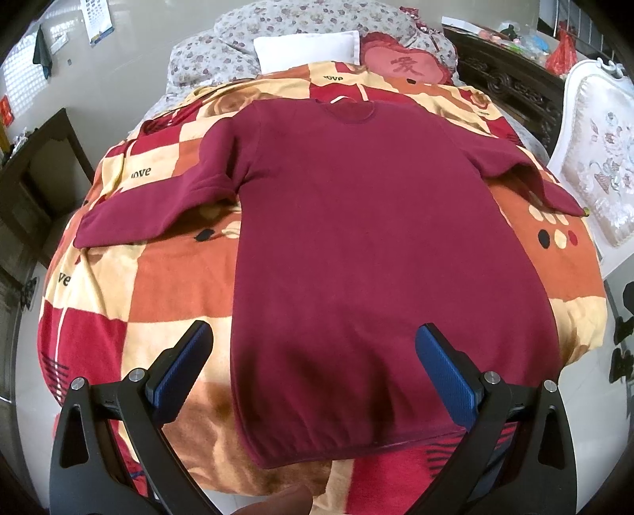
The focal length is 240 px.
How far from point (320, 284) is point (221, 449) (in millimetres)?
179

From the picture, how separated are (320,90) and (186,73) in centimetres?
68.1

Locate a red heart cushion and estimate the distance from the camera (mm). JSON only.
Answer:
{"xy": [403, 63], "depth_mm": 687}

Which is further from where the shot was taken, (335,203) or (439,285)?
(335,203)

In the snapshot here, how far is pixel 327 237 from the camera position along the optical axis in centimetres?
25.5

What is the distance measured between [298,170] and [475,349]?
0.970 feet

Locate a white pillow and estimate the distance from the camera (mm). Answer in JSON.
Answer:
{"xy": [307, 49], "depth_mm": 662}

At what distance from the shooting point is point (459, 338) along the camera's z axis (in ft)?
0.615

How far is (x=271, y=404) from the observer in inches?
6.60

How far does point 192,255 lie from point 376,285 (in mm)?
202

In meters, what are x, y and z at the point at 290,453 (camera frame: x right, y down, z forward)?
(-0.018, 0.152, 0.145)

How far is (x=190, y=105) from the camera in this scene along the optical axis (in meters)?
0.453

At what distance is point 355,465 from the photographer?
0.136m

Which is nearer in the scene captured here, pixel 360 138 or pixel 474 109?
pixel 360 138

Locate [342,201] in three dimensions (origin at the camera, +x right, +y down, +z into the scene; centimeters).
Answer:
(3.4, -6.7, 28.2)

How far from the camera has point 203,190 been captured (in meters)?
0.242

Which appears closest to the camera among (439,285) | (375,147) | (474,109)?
(439,285)

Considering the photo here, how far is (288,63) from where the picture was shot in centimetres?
68.6

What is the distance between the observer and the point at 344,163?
0.312 meters
